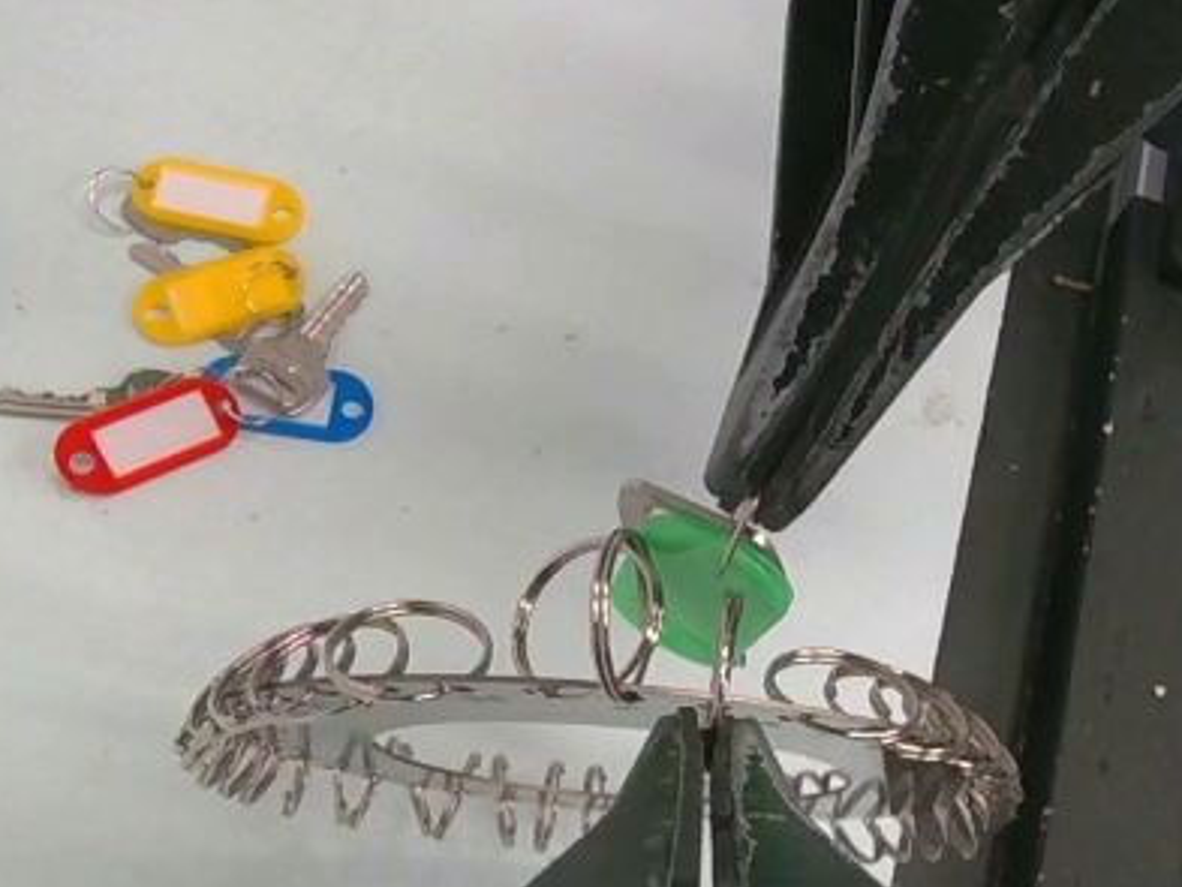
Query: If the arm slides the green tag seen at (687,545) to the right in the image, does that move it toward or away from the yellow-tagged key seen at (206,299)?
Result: away from
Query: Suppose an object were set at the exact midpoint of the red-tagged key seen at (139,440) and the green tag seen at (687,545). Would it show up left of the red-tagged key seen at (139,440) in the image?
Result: no
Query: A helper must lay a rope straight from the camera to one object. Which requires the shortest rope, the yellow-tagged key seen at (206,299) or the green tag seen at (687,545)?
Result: the green tag
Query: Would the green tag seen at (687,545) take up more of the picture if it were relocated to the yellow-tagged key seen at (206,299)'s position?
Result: no
